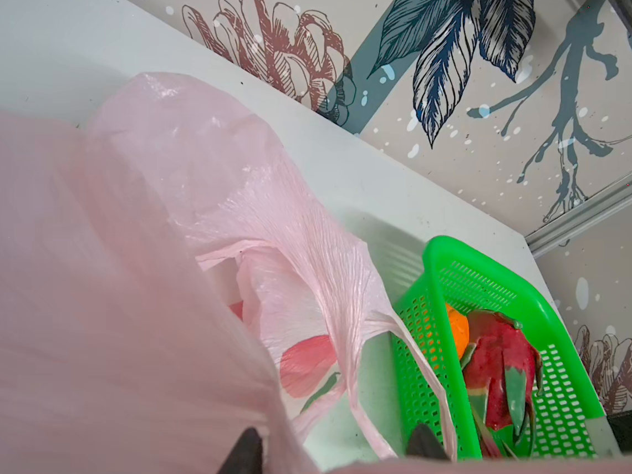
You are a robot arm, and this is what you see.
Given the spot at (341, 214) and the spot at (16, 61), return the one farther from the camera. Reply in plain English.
Probably the spot at (341, 214).

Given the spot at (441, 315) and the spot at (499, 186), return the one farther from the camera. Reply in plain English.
Probably the spot at (499, 186).

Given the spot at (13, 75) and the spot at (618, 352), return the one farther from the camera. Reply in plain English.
Probably the spot at (618, 352).

